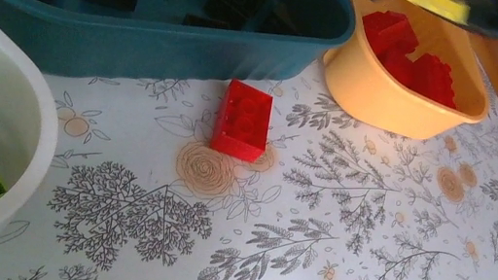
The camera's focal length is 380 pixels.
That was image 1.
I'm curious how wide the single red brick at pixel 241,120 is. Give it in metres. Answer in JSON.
{"answer_m": 0.035}

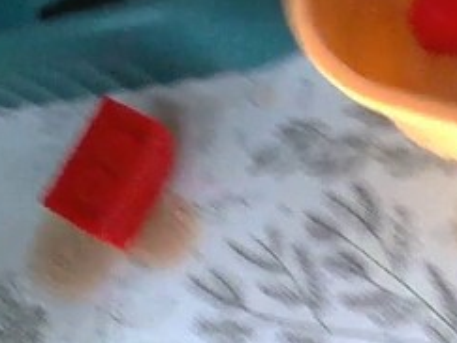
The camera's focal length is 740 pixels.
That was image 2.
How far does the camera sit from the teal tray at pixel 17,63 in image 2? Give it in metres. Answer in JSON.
{"answer_m": 0.257}

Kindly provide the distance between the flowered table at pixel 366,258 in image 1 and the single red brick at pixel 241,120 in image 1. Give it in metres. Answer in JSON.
{"answer_m": 0.140}

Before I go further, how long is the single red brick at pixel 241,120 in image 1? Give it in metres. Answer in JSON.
{"answer_m": 0.052}

